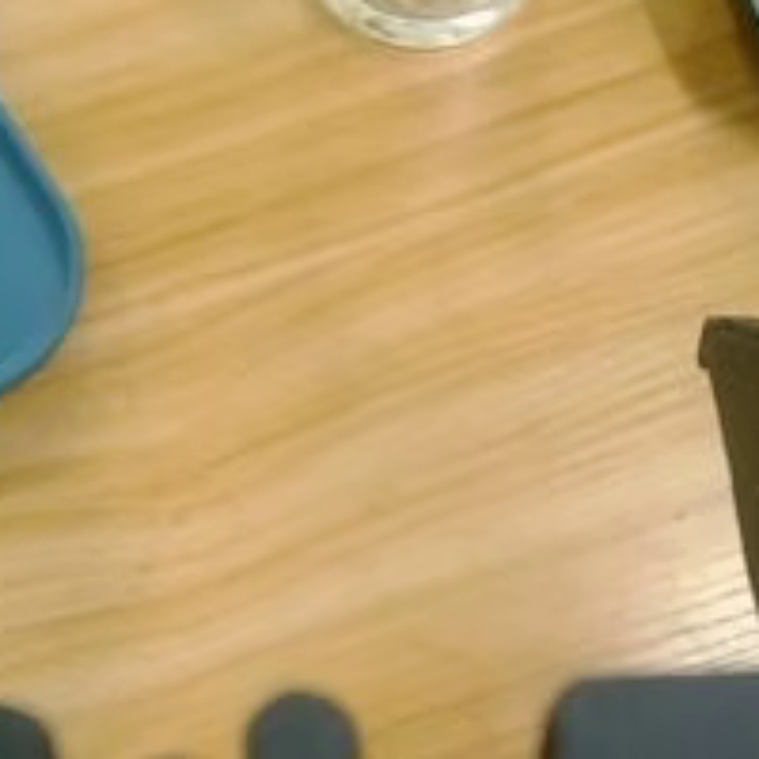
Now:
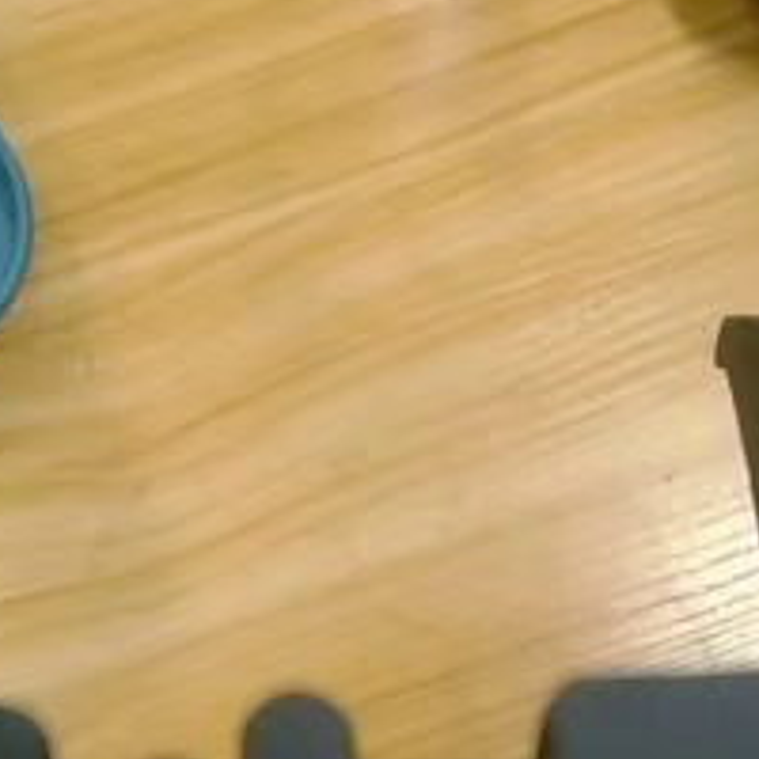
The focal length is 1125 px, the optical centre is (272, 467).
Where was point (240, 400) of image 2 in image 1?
[274, 435]
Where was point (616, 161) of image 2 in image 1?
[629, 217]
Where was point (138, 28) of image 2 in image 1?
[183, 90]
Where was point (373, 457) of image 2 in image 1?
[399, 490]
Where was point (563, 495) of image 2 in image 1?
[579, 529]
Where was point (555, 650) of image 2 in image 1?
[572, 677]
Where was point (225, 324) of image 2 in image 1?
[261, 364]
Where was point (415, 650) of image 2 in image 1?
[437, 675]
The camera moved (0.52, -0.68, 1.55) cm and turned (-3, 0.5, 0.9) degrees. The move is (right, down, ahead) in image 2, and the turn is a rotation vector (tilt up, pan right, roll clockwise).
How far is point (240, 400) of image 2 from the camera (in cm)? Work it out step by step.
In image 1: (274, 435)
Lens distortion: small
Corrected for the turn = (274, 435) rotated by (3, -0.5, -0.9) degrees = (263, 376)
Shift in y = 376 - 400 = -24 px
Pixels from centre = 376 - 467 = -91 px
Depth = (focal length · move down - pixels from centre · move ahead) / shift = (1125 · (-0.68) - (-91) · 1.55) / (-24) = (-765 - (-141.05)) / (-24) = -623.95 / (-24) = 26.0 cm
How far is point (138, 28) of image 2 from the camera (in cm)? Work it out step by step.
In image 1: (183, 90)
Lens distortion: small
Corrected for the turn = (183, 90) rotated by (3, -0.5, -0.9) degrees = (165, 24)
Shift in x = 165 - 138 = 27 px
Pixels from centre = 165 - 272 = -107 px
Depth = (focal length · move right - pixels from centre · move ahead) / shift = (1125 · 0.52 - (-107) · 1.55) / 27 = (585 - (-165.85)) / 27 = 750.85 / 27 = 27.8 cm
